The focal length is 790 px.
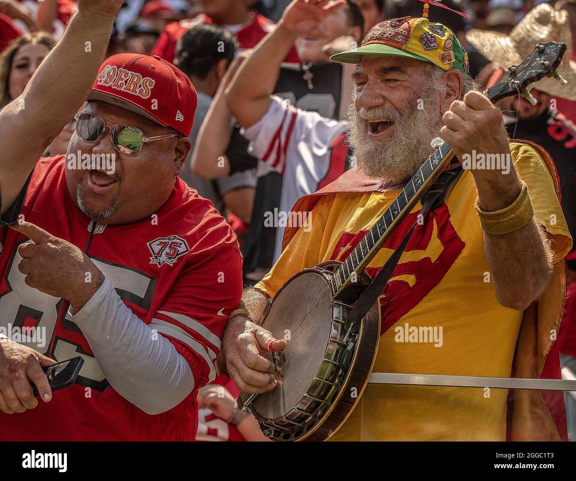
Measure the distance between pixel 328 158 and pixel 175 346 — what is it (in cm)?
226

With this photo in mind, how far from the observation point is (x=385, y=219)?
8.74 ft

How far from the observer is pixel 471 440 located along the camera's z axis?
106 inches

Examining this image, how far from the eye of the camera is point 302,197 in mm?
3381

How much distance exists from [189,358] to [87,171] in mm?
714

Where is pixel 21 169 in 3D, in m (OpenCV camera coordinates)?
(-0.76, -0.20, 2.27)

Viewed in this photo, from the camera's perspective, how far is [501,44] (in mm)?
5004

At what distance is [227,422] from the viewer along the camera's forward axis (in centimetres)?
408

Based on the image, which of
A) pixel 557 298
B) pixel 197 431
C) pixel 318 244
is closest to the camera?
pixel 557 298

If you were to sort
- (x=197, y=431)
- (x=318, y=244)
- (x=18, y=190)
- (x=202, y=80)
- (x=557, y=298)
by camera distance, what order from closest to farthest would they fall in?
1. (x=18, y=190)
2. (x=557, y=298)
3. (x=318, y=244)
4. (x=197, y=431)
5. (x=202, y=80)

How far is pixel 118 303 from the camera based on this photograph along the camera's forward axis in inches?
94.4

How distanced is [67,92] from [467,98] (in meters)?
1.17

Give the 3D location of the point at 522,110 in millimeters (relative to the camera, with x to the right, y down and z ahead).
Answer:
(1391, -772, 4691)

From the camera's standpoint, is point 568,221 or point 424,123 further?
point 568,221

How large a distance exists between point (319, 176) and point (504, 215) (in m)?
2.14

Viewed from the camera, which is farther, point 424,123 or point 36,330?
point 424,123

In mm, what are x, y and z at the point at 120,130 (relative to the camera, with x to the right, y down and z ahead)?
(-565, -373, 2674)

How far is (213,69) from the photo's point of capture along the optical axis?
5293 millimetres

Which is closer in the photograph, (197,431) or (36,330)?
(36,330)

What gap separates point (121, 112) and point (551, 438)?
6.11 feet

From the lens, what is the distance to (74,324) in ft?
8.28

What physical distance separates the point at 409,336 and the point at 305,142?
209 cm

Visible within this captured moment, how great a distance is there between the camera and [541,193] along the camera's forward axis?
2736mm
